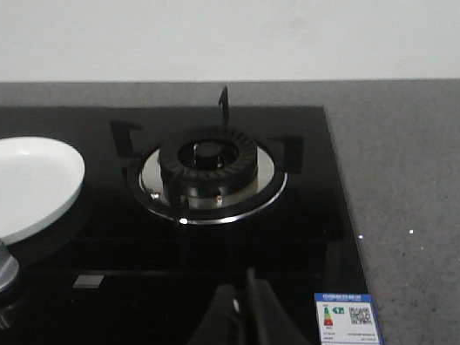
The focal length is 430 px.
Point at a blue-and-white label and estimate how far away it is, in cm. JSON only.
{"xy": [351, 331], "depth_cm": 33.0}
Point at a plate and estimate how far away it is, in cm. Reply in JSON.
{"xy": [15, 191], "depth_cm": 46.7}
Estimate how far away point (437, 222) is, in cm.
43.5
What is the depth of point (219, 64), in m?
0.699
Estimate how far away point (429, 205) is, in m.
0.456
